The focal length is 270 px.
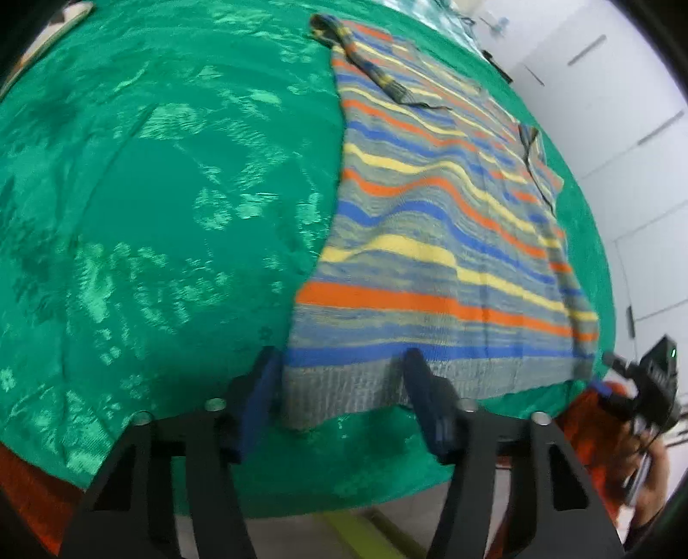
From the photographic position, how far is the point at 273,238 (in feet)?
0.40

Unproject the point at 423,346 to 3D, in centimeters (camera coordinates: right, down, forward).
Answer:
(4.1, 3.1, 12.2)

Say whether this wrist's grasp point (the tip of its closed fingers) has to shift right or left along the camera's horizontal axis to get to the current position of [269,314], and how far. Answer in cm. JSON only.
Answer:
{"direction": "left", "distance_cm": 3.1}

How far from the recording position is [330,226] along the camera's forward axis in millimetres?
132

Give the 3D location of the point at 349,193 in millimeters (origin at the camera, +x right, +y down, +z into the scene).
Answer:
(6, -49, 139)

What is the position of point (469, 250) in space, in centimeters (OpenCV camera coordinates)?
(8.3, -2.1, 15.4)

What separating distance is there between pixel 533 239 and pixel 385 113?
181 mm

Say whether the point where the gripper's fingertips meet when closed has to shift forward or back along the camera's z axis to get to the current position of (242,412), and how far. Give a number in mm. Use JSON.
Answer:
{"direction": "back", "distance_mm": 66}

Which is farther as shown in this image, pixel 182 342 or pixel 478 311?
pixel 478 311

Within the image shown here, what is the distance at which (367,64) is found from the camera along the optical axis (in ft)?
0.60

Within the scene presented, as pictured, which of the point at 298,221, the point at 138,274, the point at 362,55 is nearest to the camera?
the point at 138,274

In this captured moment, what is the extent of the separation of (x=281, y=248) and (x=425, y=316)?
7.7cm

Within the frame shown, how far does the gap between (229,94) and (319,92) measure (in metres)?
0.07

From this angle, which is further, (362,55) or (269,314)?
(362,55)

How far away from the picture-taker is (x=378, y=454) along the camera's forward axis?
0.392ft

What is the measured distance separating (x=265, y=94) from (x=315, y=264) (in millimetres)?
129

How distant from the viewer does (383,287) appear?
0.406 feet

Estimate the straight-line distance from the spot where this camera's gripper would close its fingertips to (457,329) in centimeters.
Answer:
6.5

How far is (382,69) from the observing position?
18.6 centimetres

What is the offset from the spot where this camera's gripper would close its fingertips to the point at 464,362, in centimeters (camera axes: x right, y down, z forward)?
(7.1, 1.0, 0.3)

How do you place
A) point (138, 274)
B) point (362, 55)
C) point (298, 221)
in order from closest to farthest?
point (138, 274)
point (298, 221)
point (362, 55)

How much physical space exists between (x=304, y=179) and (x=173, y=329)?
10.0 centimetres

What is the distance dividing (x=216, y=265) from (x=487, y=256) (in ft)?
0.55

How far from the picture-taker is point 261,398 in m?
0.08

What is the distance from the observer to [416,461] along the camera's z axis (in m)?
0.13

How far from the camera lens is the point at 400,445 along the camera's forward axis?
0.12 m

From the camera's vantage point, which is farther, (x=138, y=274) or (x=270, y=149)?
(x=270, y=149)
